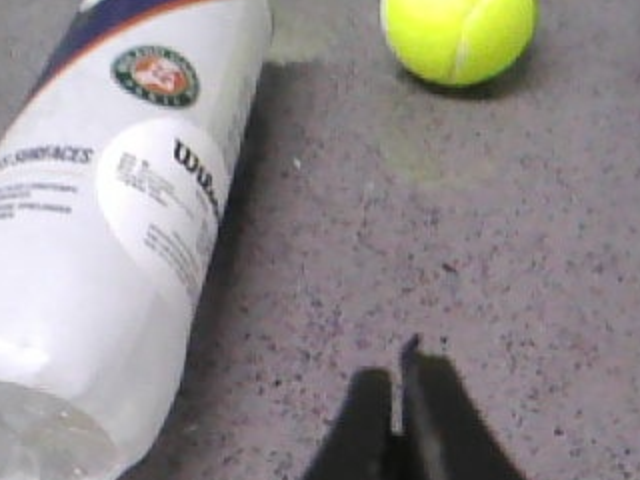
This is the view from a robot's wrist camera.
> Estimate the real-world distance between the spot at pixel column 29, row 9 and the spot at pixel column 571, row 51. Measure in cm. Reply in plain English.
Straight-line distance, the spot at pixel column 29, row 9 to the spot at pixel column 571, row 51: 26.2 centimeters.
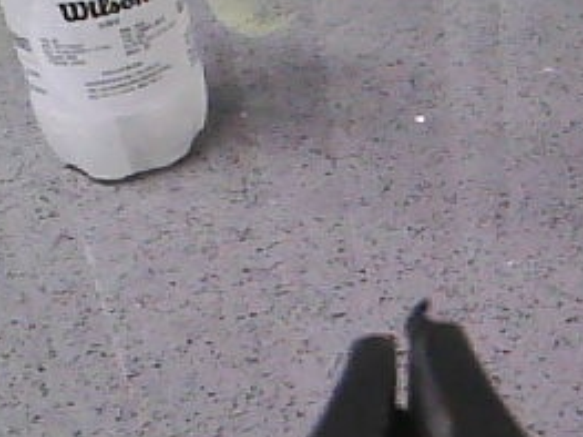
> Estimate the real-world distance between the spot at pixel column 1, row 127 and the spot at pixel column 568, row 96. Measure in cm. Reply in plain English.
Straight-line distance, the spot at pixel column 1, row 127 to the spot at pixel column 568, row 96: 27.3 centimeters.
